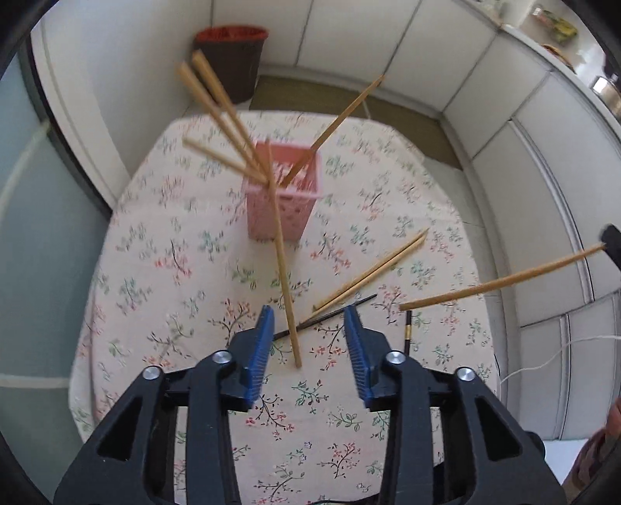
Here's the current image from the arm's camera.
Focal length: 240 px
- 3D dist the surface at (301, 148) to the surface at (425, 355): 12 inches
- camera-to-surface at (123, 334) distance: 8 inches
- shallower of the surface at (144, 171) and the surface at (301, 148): the surface at (301, 148)
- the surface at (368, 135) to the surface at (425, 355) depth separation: 5 inches
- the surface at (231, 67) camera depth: 24 inches
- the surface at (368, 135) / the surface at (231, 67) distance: 23 inches
